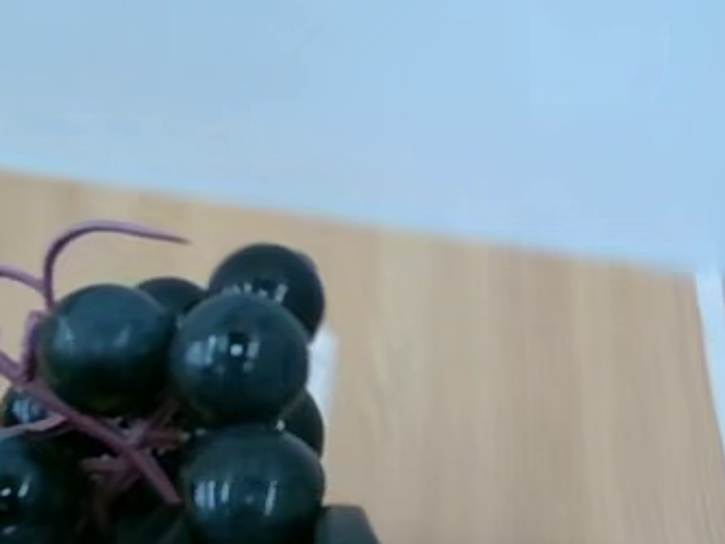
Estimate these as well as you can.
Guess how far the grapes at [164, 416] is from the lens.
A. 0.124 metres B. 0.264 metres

A

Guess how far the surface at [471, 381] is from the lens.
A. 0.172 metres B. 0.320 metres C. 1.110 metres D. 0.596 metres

B

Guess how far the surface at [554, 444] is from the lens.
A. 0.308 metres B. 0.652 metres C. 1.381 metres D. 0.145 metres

A

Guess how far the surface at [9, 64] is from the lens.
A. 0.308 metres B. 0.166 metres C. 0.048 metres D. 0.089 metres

A

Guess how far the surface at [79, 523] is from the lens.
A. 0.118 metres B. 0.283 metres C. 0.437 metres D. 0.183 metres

A

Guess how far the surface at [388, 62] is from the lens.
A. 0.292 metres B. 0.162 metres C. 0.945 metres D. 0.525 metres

A

